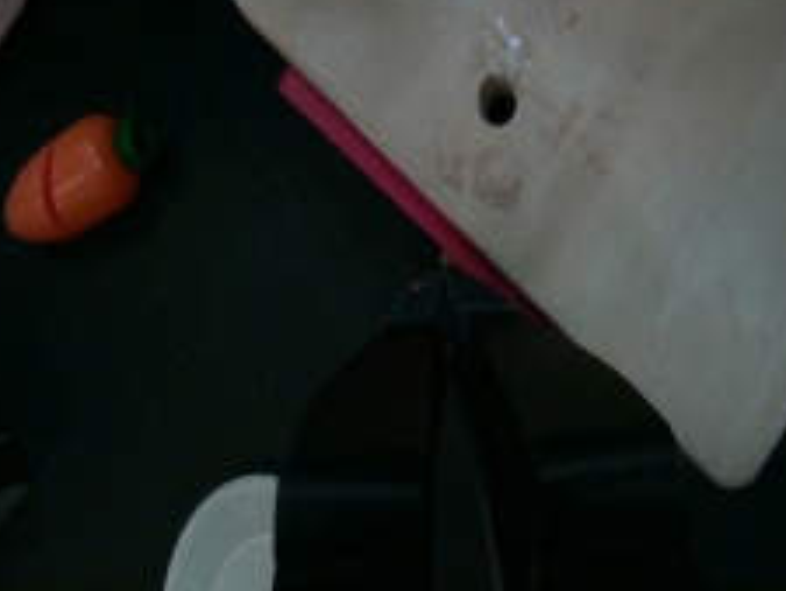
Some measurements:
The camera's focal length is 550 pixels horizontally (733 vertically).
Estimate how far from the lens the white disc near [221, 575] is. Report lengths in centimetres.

24.3 cm.

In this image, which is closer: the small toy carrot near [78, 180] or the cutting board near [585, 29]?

Pretty sure it's the cutting board.

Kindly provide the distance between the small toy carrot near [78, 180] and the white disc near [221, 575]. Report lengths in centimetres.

Best guess: 14.9 cm.

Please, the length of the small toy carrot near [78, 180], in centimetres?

Looks like 7.7 cm.

